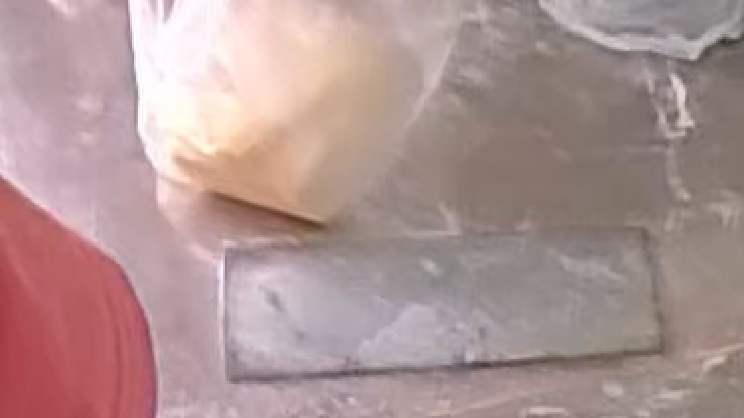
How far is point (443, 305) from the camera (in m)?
0.67
